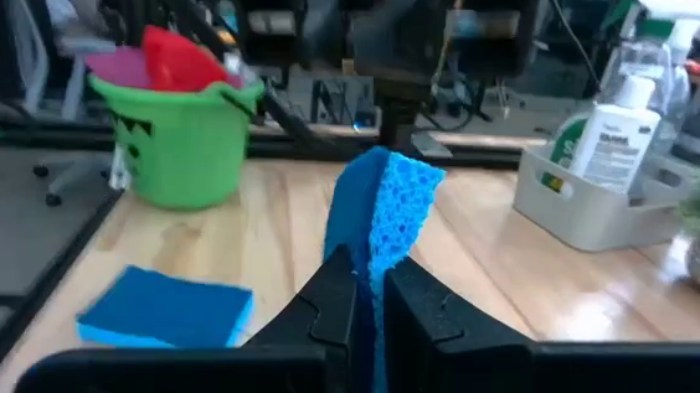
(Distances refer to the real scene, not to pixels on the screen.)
Q1. The spot at (154,151) is how far from the spot at (251,317)?
A1. Approximately 19.2 centimeters

Q2. How much distance separates the camera from the spot at (585,175)?
A2. Approximately 45.4 centimeters

Q3. Which is nearest the camera out of the spot at (154,151) and the spot at (251,317)?
A3. The spot at (251,317)

Q4. Find the depth of the spot at (546,210).
A4. Approximately 49.1 centimeters

Q5. Let me know the depth of the spot at (250,218).
A5. Approximately 43.6 centimeters

Q6. how much further is the spot at (75,191) than the spot at (160,108) from the cam
A6. Approximately 9.4 centimeters

